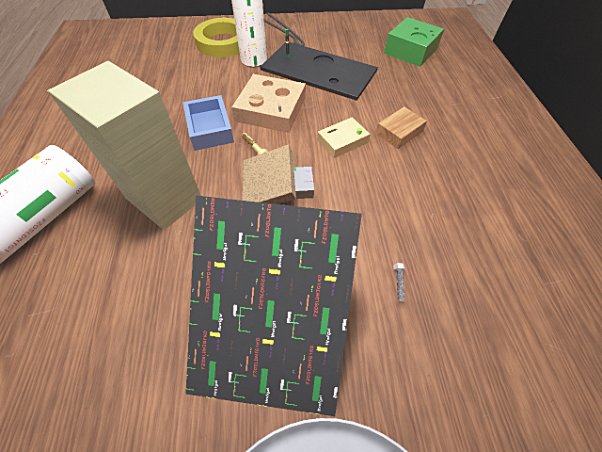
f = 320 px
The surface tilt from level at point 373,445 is 74 degrees.
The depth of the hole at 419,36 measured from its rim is 0.4 centimeters.
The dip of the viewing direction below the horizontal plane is 57 degrees.
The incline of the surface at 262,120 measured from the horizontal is 90 degrees.
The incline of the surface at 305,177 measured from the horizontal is 0 degrees.
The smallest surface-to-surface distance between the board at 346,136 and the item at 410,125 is 2.3 centimeters.
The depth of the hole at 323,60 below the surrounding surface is 0.4 centimeters.
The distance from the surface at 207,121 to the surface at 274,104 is 11.6 centimeters.
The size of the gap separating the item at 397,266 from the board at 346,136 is 19.7 centimeters.
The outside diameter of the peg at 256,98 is 2.4 centimeters.
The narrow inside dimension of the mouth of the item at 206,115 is 4.9 centimeters.
